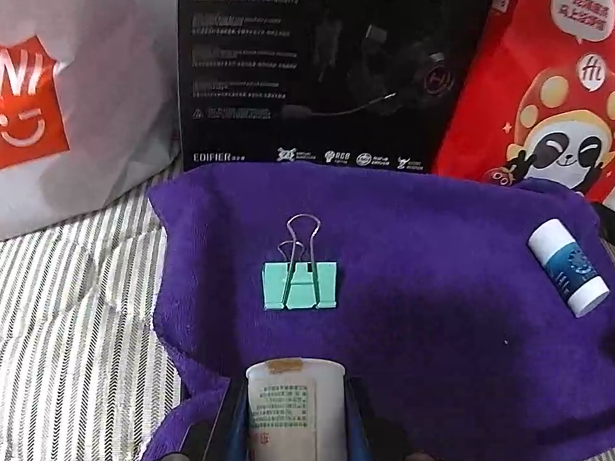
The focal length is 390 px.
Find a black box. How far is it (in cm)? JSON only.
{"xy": [334, 25], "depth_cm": 20.7}
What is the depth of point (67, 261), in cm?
23.3
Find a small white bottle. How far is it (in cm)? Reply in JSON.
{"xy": [294, 420], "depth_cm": 9.7}
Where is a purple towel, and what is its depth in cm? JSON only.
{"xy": [429, 306], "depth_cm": 23.8}
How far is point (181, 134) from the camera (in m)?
0.262
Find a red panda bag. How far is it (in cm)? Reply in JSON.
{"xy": [575, 57], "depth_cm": 20.3}
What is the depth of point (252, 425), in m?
0.101
